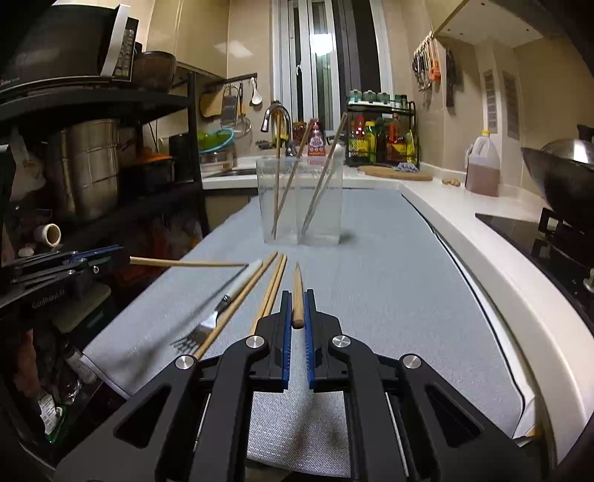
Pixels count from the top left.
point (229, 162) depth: 1323 millimetres
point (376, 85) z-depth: 1131 millimetres
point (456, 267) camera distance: 302 millimetres
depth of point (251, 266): 334 millimetres
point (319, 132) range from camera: 1218 millimetres
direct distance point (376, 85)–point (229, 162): 1068 millimetres
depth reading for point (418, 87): 889 millimetres
